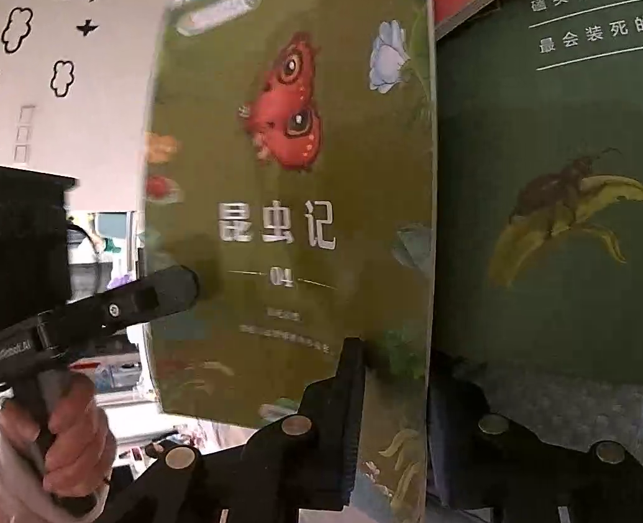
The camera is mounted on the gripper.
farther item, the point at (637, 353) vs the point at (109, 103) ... the point at (109, 103)
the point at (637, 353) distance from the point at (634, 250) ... 2.1 cm
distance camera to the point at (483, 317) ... 8.7 cm
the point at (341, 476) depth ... 6.5 cm
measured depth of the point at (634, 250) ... 5.5 cm
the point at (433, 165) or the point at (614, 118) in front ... the point at (614, 118)
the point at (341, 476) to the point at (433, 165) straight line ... 7.3 cm
